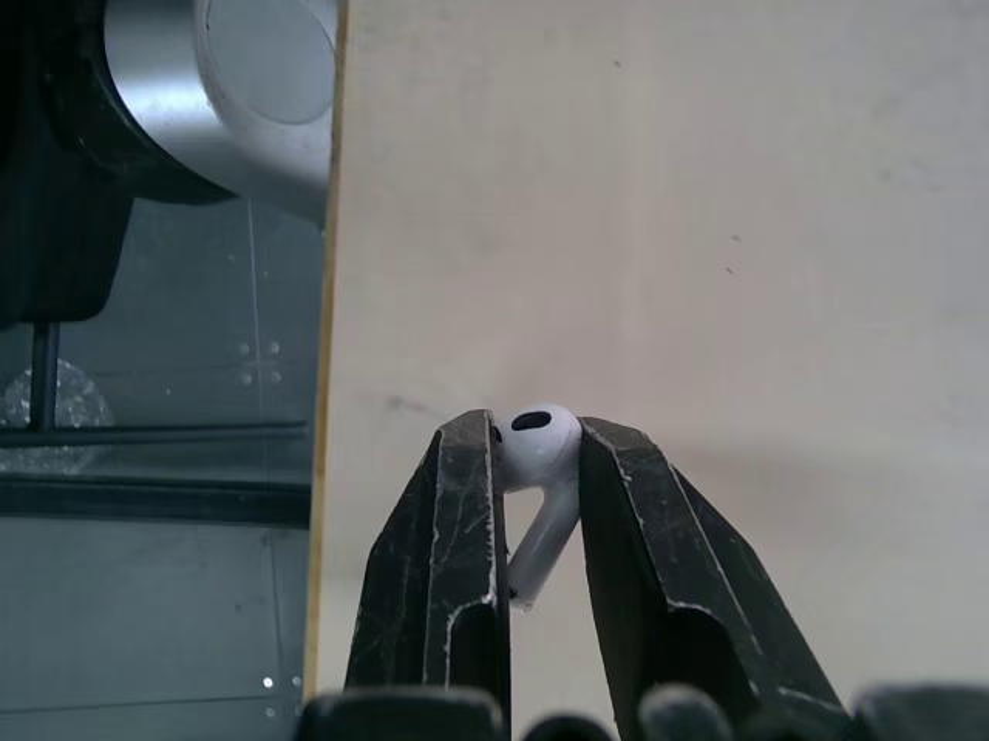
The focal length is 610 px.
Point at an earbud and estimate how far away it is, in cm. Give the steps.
Location: (535, 453)
Endpoints: (537, 407), (546, 581)
Size in the image = √((546 - 537)² + (581 - 407)²) = 174 px
Actual size ≈ 2.8 cm
Distance from the camera = focal length · actual size / size in the image = 610 · 2.8 / 174 = 9.8 cm
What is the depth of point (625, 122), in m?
0.10
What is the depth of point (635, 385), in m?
0.10
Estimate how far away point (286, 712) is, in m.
0.75
